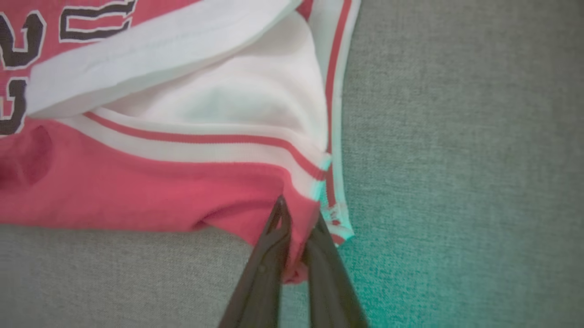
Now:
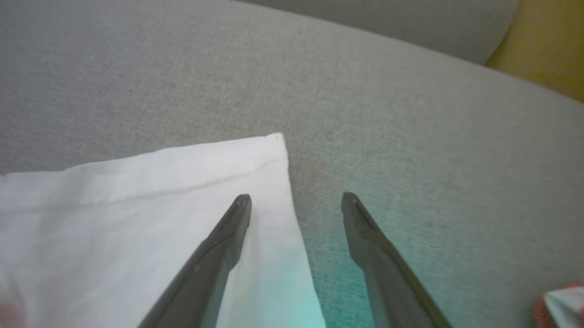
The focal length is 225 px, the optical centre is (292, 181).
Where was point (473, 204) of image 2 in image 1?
out of view
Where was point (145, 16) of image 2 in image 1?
out of view
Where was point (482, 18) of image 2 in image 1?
out of view
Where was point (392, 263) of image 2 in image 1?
on the gripper
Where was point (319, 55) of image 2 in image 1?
out of view
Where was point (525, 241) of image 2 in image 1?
out of view
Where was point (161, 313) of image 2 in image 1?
on the gripper
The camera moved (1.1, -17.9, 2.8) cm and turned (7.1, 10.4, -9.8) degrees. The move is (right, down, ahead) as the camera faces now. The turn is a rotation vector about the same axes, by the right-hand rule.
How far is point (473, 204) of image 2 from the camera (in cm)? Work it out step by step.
Same point in image 1: out of view, so can't triangulate
Depth by eye ≈ 12.5 cm
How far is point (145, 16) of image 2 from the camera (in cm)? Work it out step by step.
Same point in image 1: out of view, so can't triangulate
Depth by eye ≈ 15.7 cm
